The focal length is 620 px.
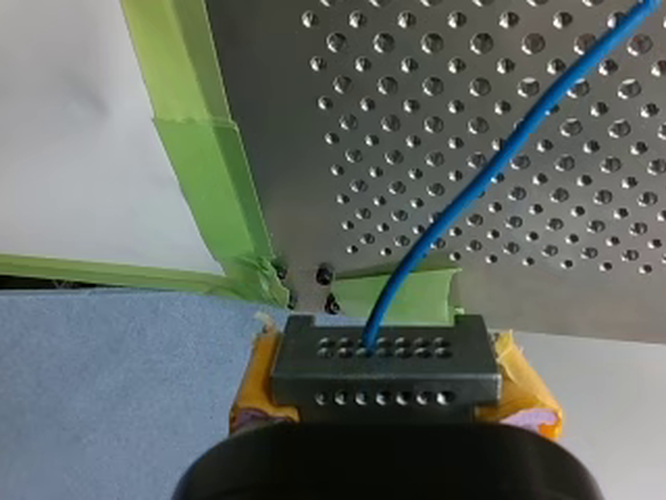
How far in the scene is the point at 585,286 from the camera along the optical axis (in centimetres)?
35.9

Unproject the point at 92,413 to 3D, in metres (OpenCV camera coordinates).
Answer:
(-0.208, 0.142, 0.556)

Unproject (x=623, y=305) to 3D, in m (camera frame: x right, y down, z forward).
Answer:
(0.173, 0.033, 0.364)

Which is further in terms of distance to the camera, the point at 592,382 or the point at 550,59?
the point at 592,382

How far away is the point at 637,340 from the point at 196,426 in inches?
14.92

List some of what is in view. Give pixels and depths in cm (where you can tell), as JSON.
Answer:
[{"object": "perforated table", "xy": [658, 259], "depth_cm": 33.0}, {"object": "green tape", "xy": [200, 165], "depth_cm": 35.5}, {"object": "blue cable", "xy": [481, 182]}]

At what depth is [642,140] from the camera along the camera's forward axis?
0.915 ft

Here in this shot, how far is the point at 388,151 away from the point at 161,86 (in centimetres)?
11.6

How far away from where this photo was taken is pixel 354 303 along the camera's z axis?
1.340 feet

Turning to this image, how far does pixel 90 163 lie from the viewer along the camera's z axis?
374mm

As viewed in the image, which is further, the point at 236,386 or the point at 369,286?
the point at 236,386

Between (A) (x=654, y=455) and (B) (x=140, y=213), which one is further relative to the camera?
(A) (x=654, y=455)

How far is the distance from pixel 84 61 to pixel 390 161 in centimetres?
15.7

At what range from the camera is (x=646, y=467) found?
509mm

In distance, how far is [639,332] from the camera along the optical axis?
0.379 meters

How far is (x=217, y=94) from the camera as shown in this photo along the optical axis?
31.4cm

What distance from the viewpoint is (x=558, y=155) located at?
0.296m

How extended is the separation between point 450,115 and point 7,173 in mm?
275
